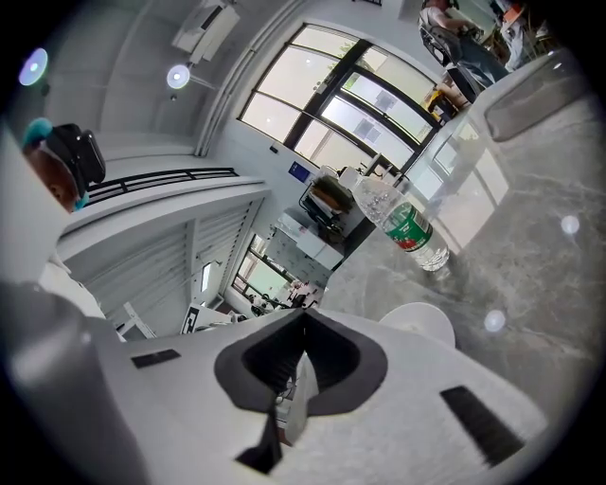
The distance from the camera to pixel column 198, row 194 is 5.9 feet.
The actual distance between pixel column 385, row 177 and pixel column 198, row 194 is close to 11.8 feet.
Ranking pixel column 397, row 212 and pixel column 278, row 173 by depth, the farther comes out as pixel column 278, row 173.
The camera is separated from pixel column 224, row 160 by 11.2 feet.
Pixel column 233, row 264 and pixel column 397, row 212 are 17.7 feet apart.
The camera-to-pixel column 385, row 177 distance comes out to 9.2 feet.
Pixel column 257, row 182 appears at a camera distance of 10.6 feet.
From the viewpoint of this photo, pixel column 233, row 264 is 15.6 feet away.
